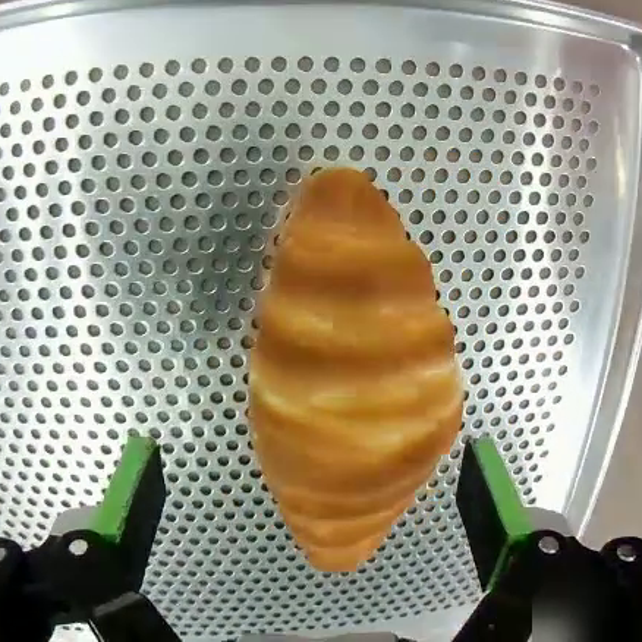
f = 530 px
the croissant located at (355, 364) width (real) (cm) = 6
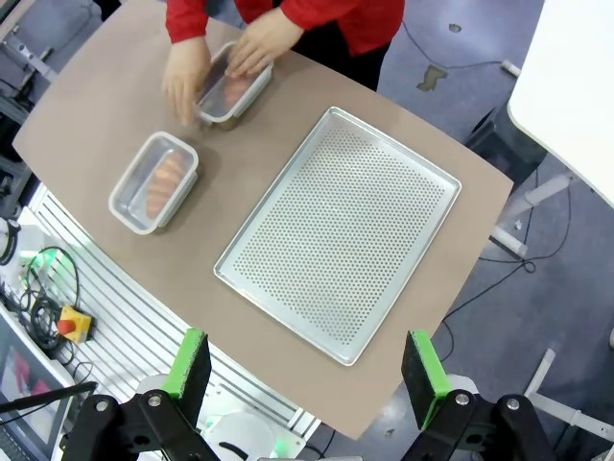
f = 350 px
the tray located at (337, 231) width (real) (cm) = 31
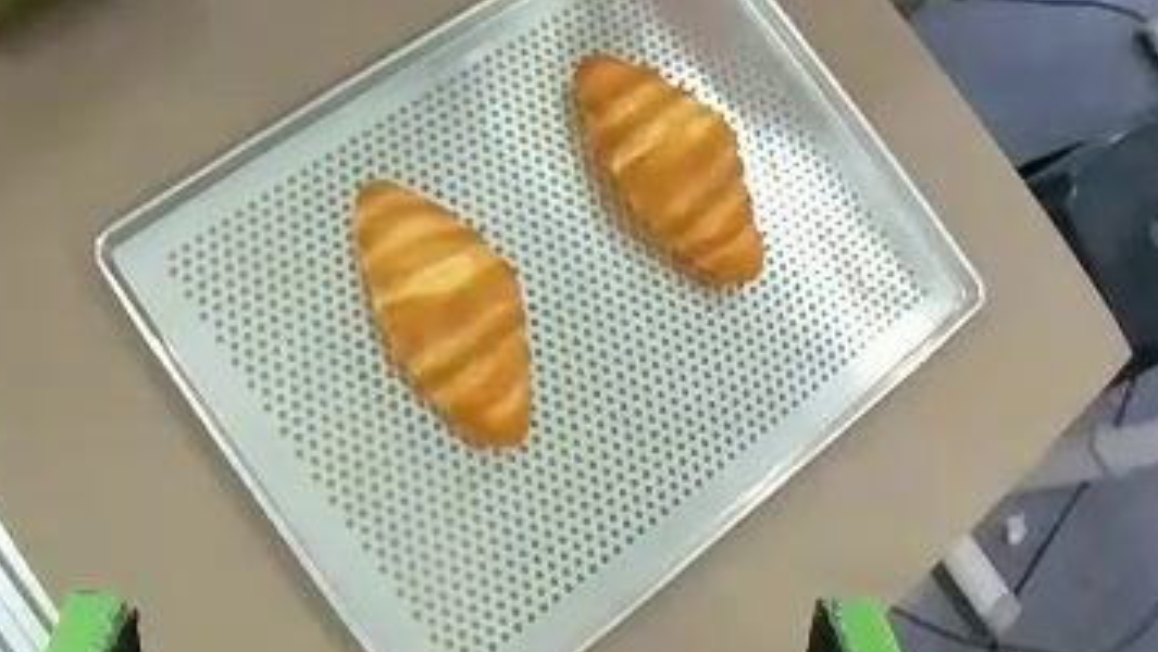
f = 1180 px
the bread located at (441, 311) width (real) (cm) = 7
